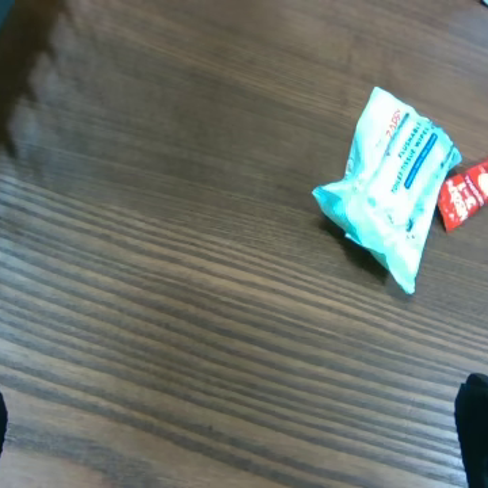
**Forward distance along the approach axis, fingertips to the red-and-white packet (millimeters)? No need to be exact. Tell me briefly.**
224 millimetres ahead.

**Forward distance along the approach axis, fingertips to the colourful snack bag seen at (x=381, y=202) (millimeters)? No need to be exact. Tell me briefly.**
172 millimetres ahead.

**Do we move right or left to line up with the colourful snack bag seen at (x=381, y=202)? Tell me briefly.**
Right, I think.

